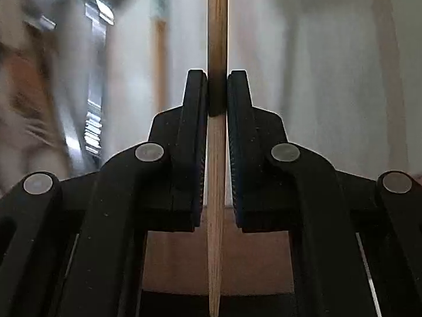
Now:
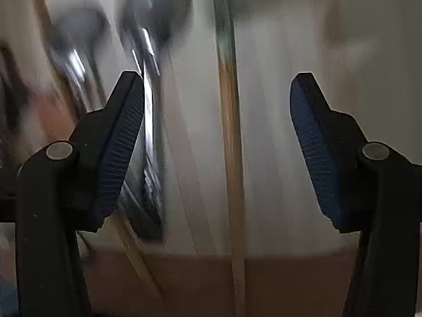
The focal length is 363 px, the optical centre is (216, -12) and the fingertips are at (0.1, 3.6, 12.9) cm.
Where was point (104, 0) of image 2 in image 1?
out of view
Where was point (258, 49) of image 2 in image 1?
[186, 21]
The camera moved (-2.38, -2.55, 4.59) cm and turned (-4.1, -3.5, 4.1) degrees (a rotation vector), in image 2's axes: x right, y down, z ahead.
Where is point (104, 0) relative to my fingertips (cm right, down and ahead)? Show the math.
Match in image 1: out of view, so can't triangulate
Estimated depth ≈ 18.9 cm
Right of the camera ≈ -6.0 cm
Down from the camera ≈ 0.7 cm
From the fingertips = (right, down, depth) - fingertips = (-6.0, 0.7, 18.9) - (0.1, 3.6, 12.9) = (-6.1, -2.9, 6.0) cm
Would the fingertips close on that exact spot? no
